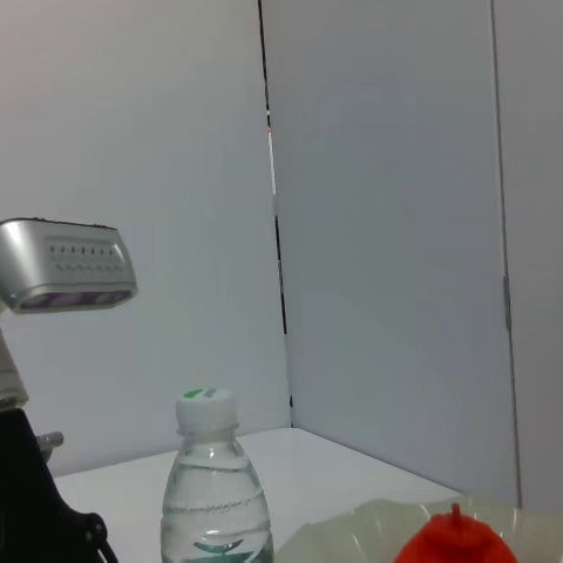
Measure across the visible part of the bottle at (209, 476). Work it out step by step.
True span: about 4.8 cm
Endpoints: (169, 476), (257, 476)
Apparent span = 257 - 169 = 88 px
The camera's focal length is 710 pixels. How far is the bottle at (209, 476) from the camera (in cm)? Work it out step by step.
Depth = focal length * true span / apparent span = 710 * 4.8 / 88 = 38.7 cm
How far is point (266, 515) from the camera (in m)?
0.388
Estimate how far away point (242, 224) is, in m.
0.945
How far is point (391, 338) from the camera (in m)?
0.768
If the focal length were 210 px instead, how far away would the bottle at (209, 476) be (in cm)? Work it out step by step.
Depth = focal length * true span / apparent span = 210 * 4.8 / 88 = 11.5 cm
